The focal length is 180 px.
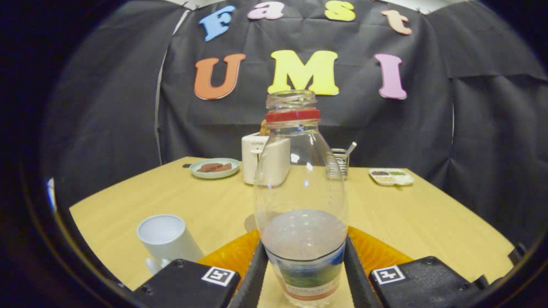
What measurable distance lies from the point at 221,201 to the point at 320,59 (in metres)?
0.859

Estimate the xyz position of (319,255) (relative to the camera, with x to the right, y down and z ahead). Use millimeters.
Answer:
(24, 69, 88)

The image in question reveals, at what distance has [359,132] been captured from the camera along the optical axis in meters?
0.785

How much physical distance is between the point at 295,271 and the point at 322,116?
80.2cm

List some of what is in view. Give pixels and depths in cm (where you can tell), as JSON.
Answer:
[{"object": "wooden table", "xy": [429, 212], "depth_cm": 30.5}, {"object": "clear plastic bottle", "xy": [301, 197]}, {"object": "white cup", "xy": [165, 238]}, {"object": "white box-shaped appliance", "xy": [262, 157]}, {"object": "small divided tray", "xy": [391, 175], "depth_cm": 55.6}, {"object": "orange coaster", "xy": [380, 253], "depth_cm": 7.9}]

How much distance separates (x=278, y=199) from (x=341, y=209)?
0.038 m

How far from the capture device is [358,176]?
0.598m

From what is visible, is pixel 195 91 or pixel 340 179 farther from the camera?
pixel 195 91

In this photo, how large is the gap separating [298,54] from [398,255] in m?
1.008

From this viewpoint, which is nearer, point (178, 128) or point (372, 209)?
point (372, 209)

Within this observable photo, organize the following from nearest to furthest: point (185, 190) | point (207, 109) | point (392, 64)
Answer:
point (185, 190), point (392, 64), point (207, 109)

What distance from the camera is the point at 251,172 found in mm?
551

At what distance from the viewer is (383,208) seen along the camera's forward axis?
373mm

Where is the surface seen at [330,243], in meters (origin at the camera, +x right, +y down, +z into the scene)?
(0.031, 0.061, 0.090)

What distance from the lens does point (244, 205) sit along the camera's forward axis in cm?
44.2

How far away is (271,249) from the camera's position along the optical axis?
0.098 m

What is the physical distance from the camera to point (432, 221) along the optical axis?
269mm

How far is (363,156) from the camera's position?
0.801 metres
